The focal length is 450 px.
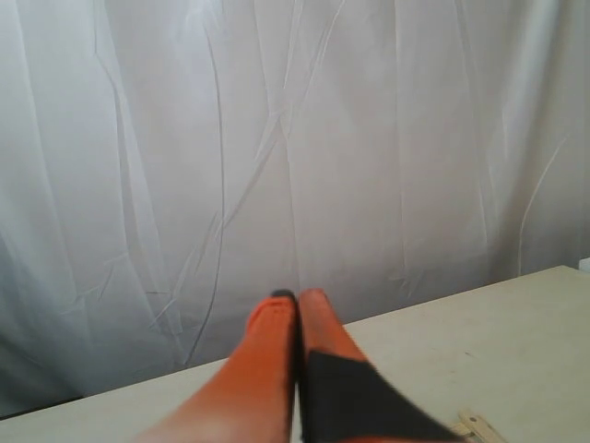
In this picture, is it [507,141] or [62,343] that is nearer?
[62,343]

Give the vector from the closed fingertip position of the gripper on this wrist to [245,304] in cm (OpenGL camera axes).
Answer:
(-9.9, -17.9, -80.9)

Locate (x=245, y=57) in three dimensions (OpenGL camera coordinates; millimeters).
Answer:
(-85, 254, -809)

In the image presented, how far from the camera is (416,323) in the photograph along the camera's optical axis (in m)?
0.860

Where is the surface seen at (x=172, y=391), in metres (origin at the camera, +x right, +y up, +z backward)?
(-0.184, -0.292, -0.700)

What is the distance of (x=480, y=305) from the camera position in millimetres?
915

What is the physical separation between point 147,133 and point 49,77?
16.4 centimetres

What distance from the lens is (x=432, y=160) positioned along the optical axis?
1.001 metres

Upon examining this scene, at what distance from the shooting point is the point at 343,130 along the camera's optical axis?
35.81 inches

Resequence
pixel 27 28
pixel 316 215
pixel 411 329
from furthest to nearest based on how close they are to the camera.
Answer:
pixel 316 215
pixel 411 329
pixel 27 28

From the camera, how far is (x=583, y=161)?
1138 millimetres

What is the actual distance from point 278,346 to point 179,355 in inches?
35.07

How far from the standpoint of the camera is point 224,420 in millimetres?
63

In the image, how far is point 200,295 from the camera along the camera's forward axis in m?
0.890

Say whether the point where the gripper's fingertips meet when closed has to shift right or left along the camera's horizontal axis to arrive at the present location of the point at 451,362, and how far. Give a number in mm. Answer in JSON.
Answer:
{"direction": "right", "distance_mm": 250}

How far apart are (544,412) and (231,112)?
0.661m

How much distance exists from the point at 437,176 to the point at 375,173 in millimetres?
158

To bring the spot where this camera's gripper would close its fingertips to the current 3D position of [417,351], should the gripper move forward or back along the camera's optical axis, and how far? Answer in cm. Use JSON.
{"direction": "forward", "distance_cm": 64.7}

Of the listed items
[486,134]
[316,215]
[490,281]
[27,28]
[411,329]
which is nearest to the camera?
[27,28]

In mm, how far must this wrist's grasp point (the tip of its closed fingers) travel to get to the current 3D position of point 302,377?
24

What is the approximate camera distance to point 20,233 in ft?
2.483

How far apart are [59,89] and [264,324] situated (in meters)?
0.751

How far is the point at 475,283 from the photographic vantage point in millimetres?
1129

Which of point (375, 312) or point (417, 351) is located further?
point (375, 312)

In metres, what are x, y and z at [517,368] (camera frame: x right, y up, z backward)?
(0.343, -0.256, -0.701)

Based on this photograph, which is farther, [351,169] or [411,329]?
[351,169]

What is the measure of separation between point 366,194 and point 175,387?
521 mm
